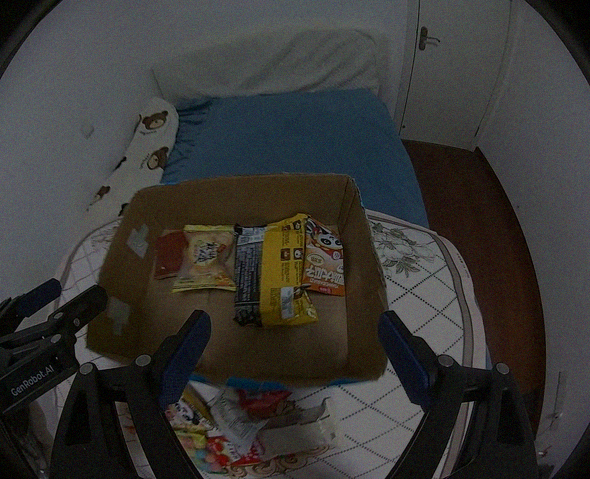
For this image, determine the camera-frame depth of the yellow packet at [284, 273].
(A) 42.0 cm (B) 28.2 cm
(B)

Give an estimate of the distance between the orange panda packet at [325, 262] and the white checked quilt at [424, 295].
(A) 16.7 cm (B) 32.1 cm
(A)

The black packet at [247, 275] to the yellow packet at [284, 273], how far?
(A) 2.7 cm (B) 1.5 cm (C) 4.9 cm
(C)

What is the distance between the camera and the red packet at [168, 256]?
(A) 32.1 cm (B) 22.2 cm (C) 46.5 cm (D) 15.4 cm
(A)

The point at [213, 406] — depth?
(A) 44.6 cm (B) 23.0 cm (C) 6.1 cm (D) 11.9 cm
(B)

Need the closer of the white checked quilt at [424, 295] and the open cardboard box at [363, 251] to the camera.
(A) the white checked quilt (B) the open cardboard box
(B)

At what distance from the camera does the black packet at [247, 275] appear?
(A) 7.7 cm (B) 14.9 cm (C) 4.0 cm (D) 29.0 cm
(D)

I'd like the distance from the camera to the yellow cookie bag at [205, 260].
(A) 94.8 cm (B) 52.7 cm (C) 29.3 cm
(C)

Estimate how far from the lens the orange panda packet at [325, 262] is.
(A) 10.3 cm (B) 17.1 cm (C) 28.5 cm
(C)

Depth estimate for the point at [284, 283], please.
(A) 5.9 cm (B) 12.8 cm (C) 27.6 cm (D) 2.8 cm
(C)

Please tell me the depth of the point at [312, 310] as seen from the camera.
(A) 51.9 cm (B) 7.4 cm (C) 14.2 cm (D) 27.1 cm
(D)

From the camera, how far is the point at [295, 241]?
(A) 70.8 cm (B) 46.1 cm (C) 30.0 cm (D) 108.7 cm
(C)

